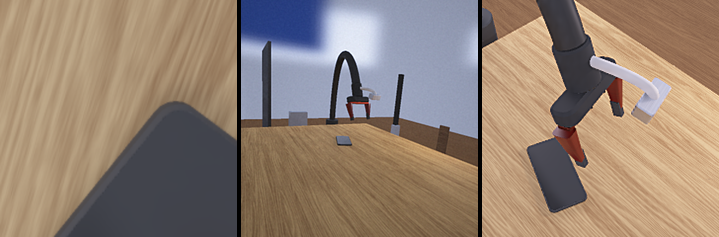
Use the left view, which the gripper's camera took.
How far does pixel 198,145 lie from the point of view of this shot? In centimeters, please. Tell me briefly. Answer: Pixel 198,145 is at a depth of 23.5 centimeters.
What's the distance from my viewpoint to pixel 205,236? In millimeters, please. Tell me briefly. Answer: The z-distance from the camera to pixel 205,236 is 246 millimeters.
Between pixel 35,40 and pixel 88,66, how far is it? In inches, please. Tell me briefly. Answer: The direct distance between pixel 88,66 and pixel 35,40 works out to 0.9 inches.
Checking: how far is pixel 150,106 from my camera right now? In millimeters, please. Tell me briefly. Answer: From the viewpoint of this photo, pixel 150,106 is 236 millimeters away.
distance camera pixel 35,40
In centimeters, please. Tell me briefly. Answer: From the viewpoint of this photo, pixel 35,40 is 22.1 centimeters away.
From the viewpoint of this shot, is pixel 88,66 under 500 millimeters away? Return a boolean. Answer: true
